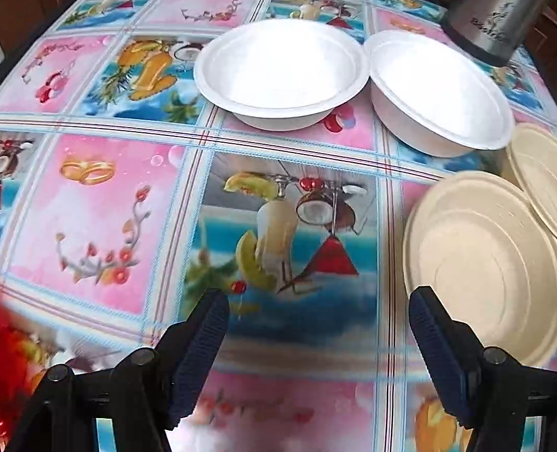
1. How far apart, point to point, are pixel (352, 131) and pixel (101, 42)? (in cm)
About 29.9 centimetres.
2. I want to know how far pixel (101, 42) is from the camera. (in cm)
About 28.2 centimetres.
3. Please determine whether pixel (244, 263) is closer to the camera than pixel (429, 163).
Yes.
4. How far away does pixel (503, 105) sit from the point where this was shot? (in cm)
About 22.7 centimetres.
5. Is pixel (181, 358) or pixel (359, 301) the nearer one?
Pixel (181, 358).
